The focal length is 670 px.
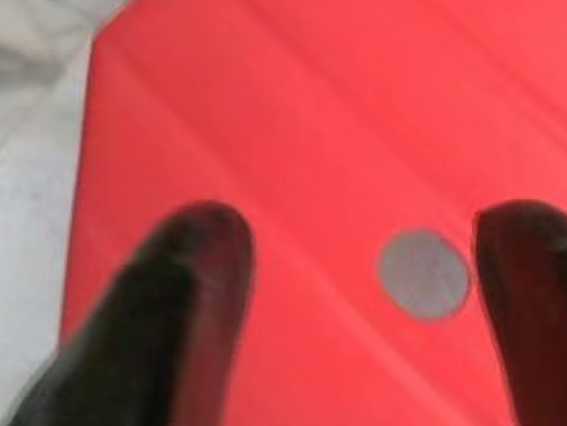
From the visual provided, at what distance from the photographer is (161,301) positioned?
70 millimetres

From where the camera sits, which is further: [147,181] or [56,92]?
[56,92]

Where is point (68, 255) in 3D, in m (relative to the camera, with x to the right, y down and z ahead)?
(-0.082, 0.016, 0.260)

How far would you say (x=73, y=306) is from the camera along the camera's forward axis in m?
0.26

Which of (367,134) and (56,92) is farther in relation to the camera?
(56,92)

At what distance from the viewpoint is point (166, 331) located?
67 mm

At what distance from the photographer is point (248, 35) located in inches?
10.30

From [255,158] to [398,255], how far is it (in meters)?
0.07

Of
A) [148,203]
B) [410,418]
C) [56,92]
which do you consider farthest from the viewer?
[56,92]

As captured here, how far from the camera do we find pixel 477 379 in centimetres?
22.3

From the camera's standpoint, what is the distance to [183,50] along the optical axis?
26.5 cm

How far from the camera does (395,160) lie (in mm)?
243

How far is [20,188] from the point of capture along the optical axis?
76.4 centimetres

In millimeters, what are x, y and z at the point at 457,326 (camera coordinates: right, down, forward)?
(61, 39, 228)

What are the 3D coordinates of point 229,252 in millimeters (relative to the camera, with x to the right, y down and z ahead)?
(-7, 5, 86)

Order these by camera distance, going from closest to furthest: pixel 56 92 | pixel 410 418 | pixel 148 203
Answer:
pixel 410 418 → pixel 148 203 → pixel 56 92

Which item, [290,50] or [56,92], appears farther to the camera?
[56,92]

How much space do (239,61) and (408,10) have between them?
0.07 m

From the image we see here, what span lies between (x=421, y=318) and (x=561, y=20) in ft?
0.41

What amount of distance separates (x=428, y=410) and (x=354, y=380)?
27 millimetres

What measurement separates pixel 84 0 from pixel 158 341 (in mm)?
814

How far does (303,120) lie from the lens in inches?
9.90

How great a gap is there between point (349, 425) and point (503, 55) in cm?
14.7
